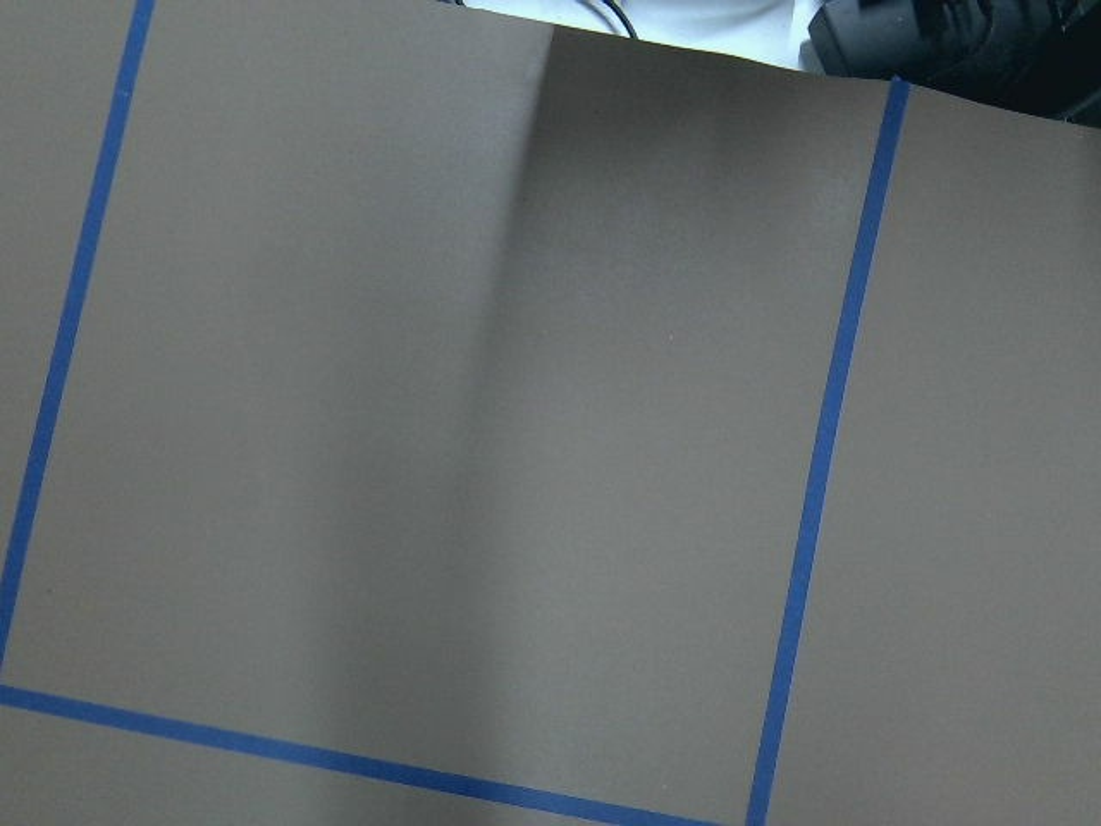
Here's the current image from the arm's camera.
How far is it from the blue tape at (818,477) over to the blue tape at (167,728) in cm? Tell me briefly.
About 36.1 centimeters apart.
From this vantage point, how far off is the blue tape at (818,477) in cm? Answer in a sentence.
It's roughly 41.4 centimeters from the lens.
